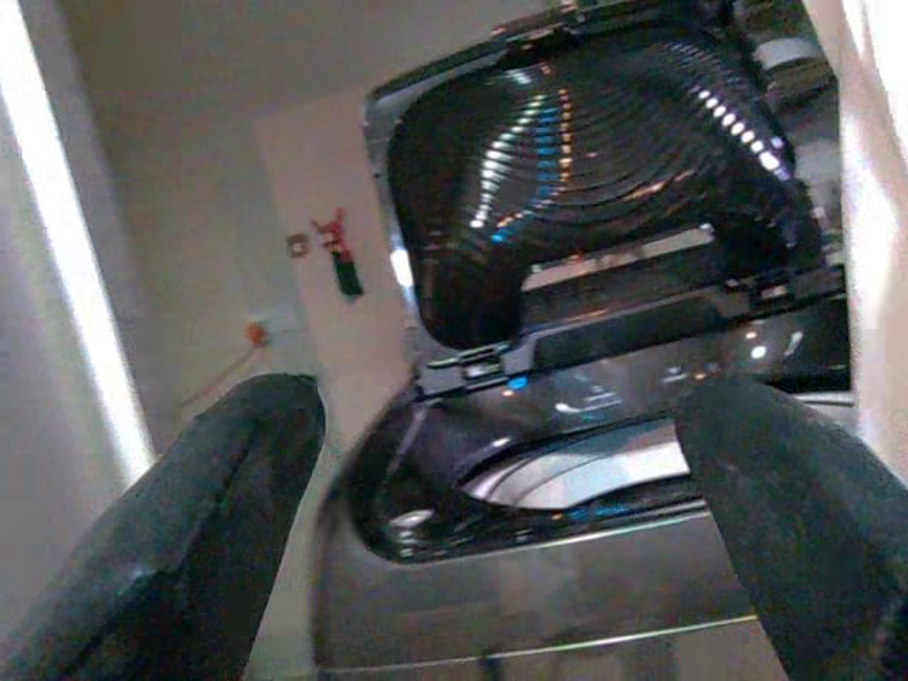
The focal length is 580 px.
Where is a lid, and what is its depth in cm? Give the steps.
Position in the image: (582, 138)
Edges: (388, 228), (785, 135)
Apparent size = √((785 - 388)² + (228 - 135)²) = 408 px
True size ≈ 46.2 cm
Depth = focal length · true size / apparent size = 580 · 46.2 / 408 = 65.7 cm
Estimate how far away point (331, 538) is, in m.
0.351
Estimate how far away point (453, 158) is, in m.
0.695
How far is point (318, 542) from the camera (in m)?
0.354
